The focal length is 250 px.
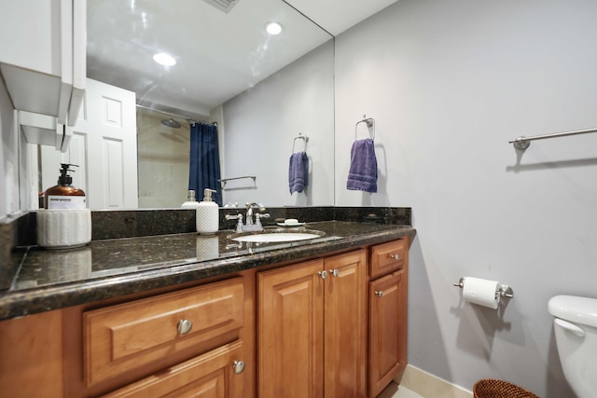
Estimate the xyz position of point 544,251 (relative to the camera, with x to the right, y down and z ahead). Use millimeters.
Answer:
(1054, 224, 1060)

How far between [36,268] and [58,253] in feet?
0.62

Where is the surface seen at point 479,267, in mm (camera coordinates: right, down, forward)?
(897, 337, 1222)

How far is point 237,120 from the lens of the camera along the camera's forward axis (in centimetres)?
147

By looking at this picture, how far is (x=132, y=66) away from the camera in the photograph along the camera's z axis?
3.48 ft

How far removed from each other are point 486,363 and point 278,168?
1567 millimetres

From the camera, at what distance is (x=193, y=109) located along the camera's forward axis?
1.26 m

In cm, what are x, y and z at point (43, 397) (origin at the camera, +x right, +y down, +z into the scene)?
(-43, 33, 42)

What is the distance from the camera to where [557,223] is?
1.03 metres

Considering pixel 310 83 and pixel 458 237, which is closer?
pixel 458 237

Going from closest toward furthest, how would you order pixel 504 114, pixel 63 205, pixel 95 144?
pixel 63 205, pixel 95 144, pixel 504 114

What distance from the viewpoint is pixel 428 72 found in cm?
141

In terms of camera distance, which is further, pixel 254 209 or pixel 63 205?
pixel 254 209

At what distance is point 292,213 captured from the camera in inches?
65.1

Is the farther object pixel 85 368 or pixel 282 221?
pixel 282 221

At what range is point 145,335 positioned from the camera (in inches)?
19.8

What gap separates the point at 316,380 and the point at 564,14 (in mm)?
1766

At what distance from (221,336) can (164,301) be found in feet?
0.66

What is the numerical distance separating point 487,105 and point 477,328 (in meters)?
1.10

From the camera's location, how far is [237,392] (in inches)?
26.2

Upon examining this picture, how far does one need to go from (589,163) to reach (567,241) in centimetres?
32

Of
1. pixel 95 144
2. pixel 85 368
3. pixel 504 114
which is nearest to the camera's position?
pixel 85 368

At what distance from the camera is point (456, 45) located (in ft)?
4.31
